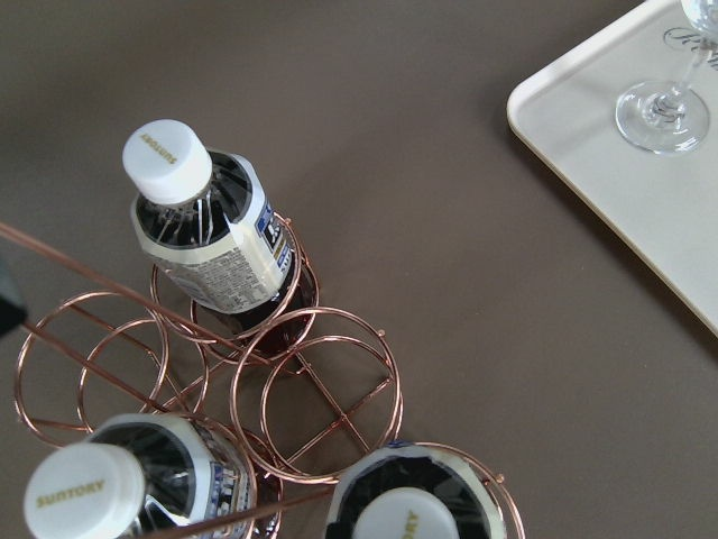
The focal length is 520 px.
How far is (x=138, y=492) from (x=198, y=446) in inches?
1.37

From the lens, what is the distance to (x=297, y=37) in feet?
1.623

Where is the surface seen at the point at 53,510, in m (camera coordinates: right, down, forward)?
(-0.091, 0.072, 0.153)

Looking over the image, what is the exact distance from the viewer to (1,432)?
39.4 cm

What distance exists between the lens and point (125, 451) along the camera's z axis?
0.560ft

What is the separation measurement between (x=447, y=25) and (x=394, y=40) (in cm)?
5.0

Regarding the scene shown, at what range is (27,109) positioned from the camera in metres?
0.509

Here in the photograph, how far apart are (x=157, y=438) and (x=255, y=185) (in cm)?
11.3

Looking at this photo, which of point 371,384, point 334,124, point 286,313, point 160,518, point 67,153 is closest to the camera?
point 160,518

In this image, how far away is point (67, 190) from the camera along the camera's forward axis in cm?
46.7

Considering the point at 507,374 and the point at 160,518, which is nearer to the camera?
the point at 160,518

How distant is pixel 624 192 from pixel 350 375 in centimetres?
24.9

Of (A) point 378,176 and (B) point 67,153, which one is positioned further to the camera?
(B) point 67,153

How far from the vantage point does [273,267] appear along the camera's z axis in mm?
259

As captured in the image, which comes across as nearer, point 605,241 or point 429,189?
point 605,241

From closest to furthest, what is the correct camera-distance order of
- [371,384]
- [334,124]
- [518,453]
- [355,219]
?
[518,453], [371,384], [355,219], [334,124]

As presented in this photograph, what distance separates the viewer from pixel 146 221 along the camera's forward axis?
227 mm

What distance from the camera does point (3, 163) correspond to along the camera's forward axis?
489mm

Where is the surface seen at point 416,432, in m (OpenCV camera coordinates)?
(0.039, 0.113, 0.354)

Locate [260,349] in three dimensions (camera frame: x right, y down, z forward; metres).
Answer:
(-0.065, 0.054, 0.340)

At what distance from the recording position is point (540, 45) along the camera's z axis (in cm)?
45.4

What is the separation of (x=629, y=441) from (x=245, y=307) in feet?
0.851

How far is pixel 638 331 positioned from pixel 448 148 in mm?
200
